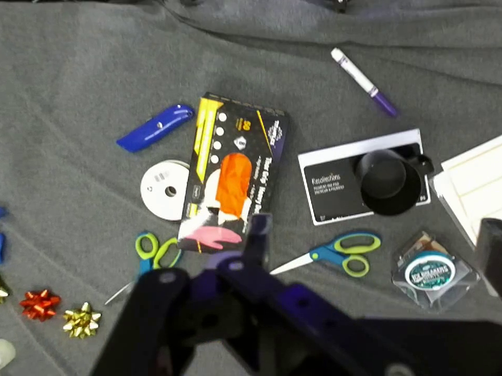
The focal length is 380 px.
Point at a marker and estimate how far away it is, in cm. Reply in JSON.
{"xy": [362, 78], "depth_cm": 58.8}
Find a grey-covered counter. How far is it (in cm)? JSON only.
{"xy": [77, 67], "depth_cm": 62.5}
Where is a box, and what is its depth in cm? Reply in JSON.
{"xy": [236, 172], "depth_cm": 58.4}
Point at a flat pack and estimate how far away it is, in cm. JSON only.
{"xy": [332, 192], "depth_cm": 63.6}
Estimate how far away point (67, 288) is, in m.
0.722
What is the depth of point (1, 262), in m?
0.720
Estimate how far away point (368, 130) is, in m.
0.616
